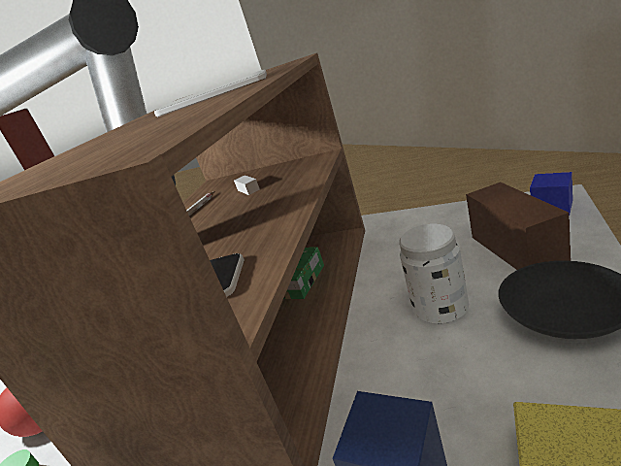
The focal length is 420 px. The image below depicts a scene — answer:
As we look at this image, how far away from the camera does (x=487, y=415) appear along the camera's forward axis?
1.306ft

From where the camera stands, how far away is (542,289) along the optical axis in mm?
514

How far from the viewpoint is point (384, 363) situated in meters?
0.488

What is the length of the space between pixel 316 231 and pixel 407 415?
1.668ft

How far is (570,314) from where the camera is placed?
473 millimetres

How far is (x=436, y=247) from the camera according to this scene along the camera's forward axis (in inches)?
18.53

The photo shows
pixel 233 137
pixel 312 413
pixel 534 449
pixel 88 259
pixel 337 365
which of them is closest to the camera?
pixel 88 259

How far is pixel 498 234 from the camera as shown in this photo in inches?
22.97

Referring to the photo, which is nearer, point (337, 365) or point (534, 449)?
point (534, 449)

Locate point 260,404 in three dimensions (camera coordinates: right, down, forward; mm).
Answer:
(-38, 131, 315)

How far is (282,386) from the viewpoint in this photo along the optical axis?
1.572ft

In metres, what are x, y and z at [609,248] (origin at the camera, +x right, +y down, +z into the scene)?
(0.382, 0.019, 0.556)

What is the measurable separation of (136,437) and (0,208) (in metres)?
0.240

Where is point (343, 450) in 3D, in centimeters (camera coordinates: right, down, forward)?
(2.3, 15.7, 30.1)

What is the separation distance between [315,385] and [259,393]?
0.170m

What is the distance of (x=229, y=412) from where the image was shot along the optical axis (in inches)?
12.94

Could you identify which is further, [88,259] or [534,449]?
[534,449]

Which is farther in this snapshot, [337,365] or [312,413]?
[337,365]

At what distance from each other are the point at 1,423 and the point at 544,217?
728mm

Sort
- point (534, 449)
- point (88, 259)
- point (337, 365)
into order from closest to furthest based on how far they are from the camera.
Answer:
point (88, 259) → point (534, 449) → point (337, 365)

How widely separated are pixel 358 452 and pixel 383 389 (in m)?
0.165

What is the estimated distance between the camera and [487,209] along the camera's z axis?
0.587 metres

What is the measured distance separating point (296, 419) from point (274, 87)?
1.155 feet
